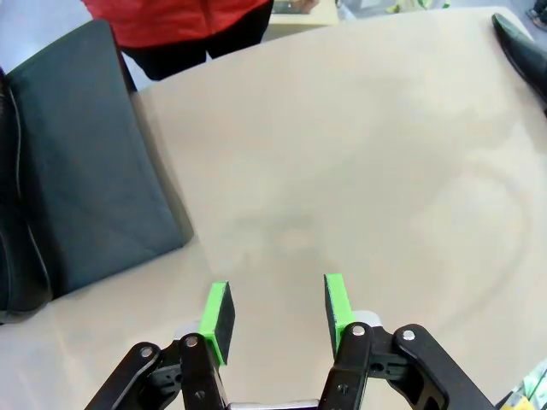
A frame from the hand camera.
Operator: Please determine whether the stand at <86, 163> is closer to the camera than the plain beige table at <359, 163>.
Robot: yes
Operator: Please determine whether the point at <404, 347> is closer to the camera than the point at <160, 342>.
Robot: yes
Operator: Please determine whether the point at <370, 22> is closer to the camera than the point at <141, 303>.
Robot: no
Operator: Please determine whether the point at <229, 28> is closer to the camera than the point at <299, 134>.
Robot: no
Operator: I'd like to know the distance between the stand at <86, 163> and the plain beige table at <359, 163>. Use mm.
Robot: Roughly 289 millimetres in a straight line.
Operator: need distance the point at <229, 28> to the point at <448, 116>
Use mm.
Robot: It comes to 429 millimetres.
Operator: need distance the point at <160, 342> to the point at <141, 303>
Use mm.
Robot: Roughly 48 millimetres.
